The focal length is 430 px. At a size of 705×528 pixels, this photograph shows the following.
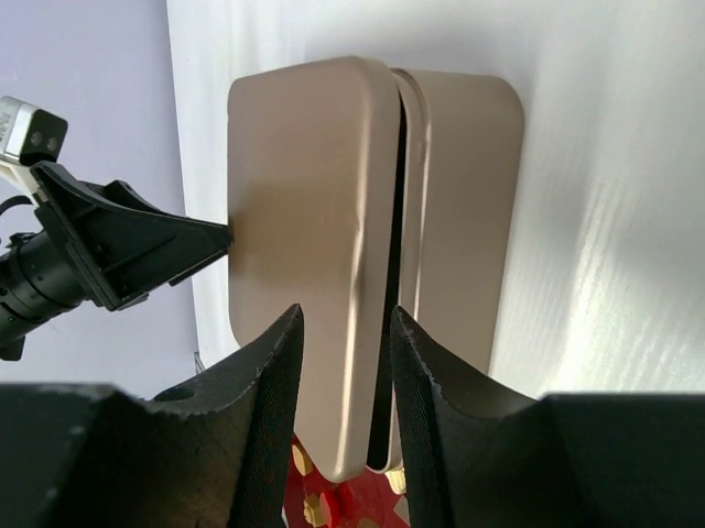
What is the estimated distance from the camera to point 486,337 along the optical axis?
0.662 ft

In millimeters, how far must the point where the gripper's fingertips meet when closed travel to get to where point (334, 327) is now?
28

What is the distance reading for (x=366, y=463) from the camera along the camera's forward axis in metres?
0.190

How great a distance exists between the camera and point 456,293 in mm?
179

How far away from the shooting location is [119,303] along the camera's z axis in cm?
26.6

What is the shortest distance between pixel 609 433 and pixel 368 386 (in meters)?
0.142

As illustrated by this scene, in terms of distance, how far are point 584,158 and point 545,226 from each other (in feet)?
0.097

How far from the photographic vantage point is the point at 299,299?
208 mm

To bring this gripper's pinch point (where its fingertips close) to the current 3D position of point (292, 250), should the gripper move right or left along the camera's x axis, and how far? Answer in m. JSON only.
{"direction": "left", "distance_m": 0.027}

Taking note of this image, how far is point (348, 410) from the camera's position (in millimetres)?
172

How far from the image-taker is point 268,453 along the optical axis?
0.081 m

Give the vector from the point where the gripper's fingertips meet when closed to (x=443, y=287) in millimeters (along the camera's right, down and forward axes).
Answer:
(38, -8, 24)

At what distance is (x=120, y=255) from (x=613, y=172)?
275 mm

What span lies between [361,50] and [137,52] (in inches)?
19.98

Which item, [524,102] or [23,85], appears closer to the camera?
[524,102]

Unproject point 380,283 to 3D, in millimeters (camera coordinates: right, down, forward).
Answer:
(10, 7, 159)

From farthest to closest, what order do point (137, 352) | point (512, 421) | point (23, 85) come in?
1. point (137, 352)
2. point (23, 85)
3. point (512, 421)

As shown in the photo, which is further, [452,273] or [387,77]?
[452,273]

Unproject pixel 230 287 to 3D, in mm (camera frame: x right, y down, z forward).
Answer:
(-87, 17, 302)

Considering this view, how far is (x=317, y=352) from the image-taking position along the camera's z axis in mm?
191

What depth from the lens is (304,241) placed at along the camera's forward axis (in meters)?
0.195

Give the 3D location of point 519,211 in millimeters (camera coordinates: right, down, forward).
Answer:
(70, -22, 182)

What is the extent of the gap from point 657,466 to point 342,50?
0.280 m

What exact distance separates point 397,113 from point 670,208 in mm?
92

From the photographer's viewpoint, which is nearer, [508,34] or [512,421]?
[512,421]

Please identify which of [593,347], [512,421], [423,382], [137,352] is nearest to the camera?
[512,421]

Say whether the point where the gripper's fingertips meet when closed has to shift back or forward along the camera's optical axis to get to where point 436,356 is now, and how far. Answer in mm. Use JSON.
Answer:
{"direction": "back", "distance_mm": 52}
